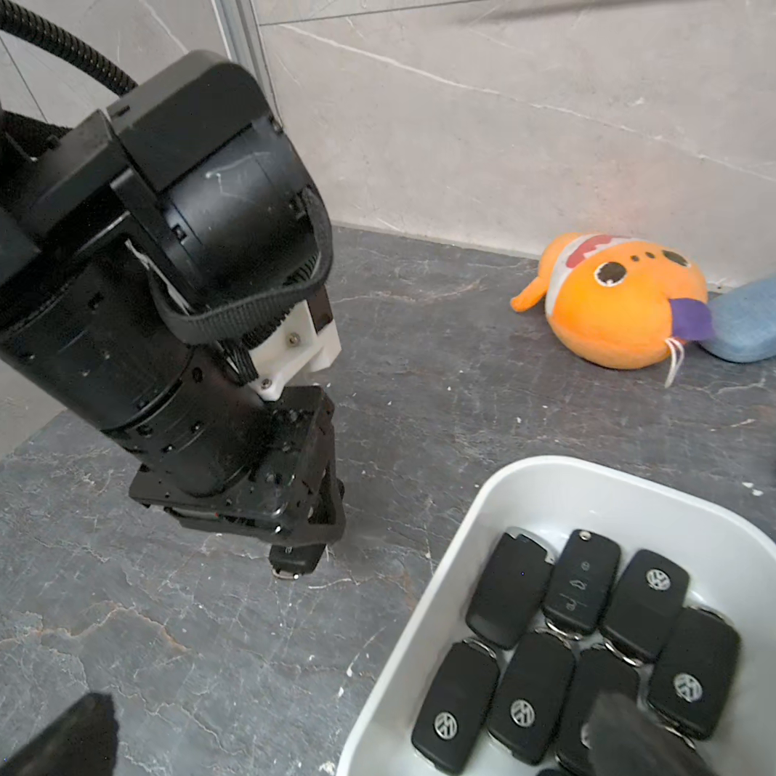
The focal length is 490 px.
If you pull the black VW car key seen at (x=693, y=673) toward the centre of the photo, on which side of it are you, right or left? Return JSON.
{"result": "left"}
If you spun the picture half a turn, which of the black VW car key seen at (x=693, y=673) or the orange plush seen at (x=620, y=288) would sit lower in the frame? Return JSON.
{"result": "the orange plush"}
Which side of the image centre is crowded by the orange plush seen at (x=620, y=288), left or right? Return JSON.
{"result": "right"}
